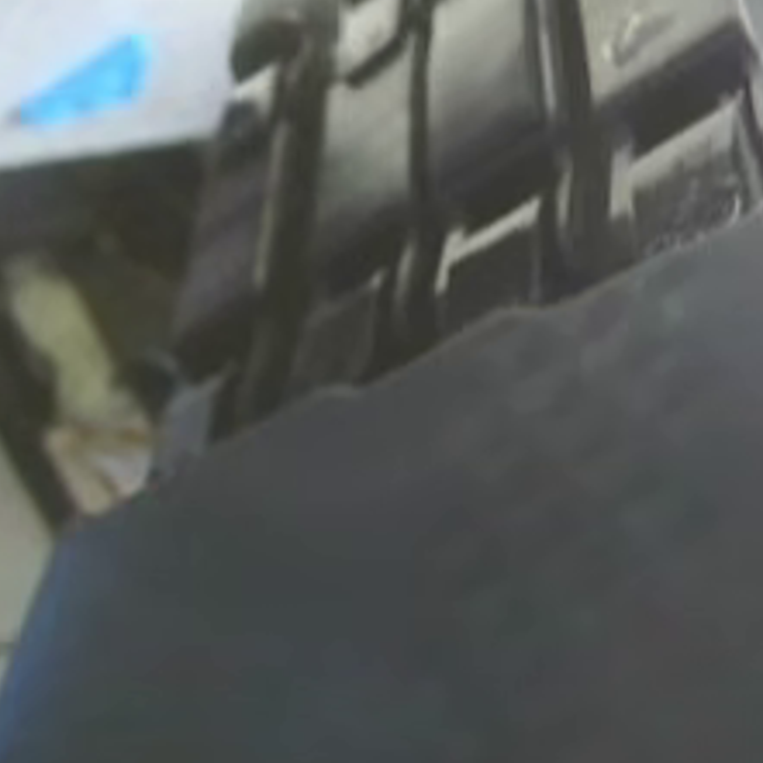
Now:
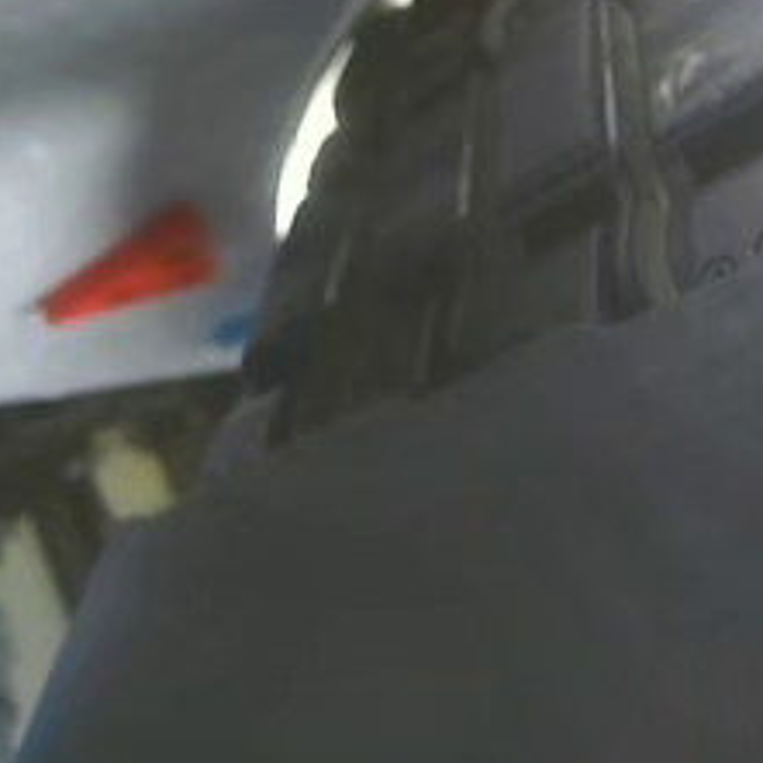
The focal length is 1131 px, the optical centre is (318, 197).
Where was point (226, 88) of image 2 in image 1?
out of view
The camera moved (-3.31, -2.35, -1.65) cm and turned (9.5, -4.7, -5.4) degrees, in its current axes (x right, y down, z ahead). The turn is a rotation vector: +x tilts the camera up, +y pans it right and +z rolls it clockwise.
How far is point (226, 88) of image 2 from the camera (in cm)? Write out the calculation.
Same point in image 1: out of view, so can't triangulate
Depth by eye ≈ 22.9 cm
